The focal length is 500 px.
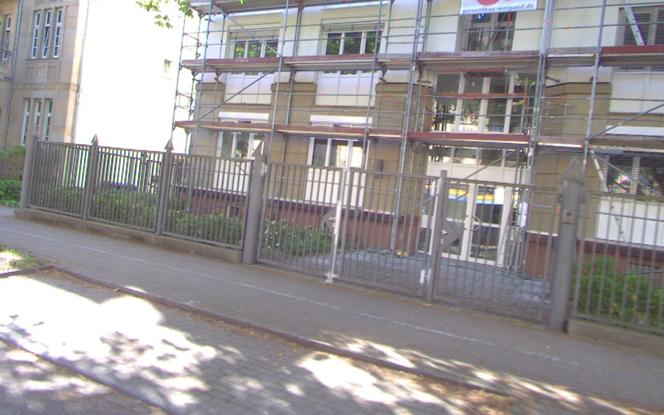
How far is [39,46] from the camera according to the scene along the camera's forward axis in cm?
2273

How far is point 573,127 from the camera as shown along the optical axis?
40.9ft

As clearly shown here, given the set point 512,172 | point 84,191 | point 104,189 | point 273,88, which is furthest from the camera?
point 273,88

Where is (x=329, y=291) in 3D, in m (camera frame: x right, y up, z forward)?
(-0.03, -1.31, 8.13)

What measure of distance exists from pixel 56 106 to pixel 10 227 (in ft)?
41.2

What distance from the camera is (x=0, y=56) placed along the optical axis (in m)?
24.3

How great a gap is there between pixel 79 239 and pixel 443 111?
10980 mm

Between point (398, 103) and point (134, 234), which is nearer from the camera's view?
point (134, 234)

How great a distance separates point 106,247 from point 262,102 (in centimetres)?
862

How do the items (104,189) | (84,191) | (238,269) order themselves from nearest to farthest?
(238,269)
(104,189)
(84,191)

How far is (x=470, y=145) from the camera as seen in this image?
1307 cm

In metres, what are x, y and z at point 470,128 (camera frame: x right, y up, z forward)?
(4.18, 2.29, 15.21)

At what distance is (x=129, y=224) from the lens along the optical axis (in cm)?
1156

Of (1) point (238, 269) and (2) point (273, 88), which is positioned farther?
(2) point (273, 88)

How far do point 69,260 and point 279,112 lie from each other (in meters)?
9.49

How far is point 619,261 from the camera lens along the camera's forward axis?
32.4 feet

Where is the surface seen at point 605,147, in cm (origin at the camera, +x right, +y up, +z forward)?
(606, 128, 1127)

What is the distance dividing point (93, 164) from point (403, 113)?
8.39 metres

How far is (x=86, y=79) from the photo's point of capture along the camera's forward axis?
22.2 m

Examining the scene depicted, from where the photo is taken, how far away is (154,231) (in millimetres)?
10801

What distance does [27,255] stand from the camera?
26.4ft

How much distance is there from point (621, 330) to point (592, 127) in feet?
22.0

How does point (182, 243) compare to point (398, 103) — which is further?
point (398, 103)
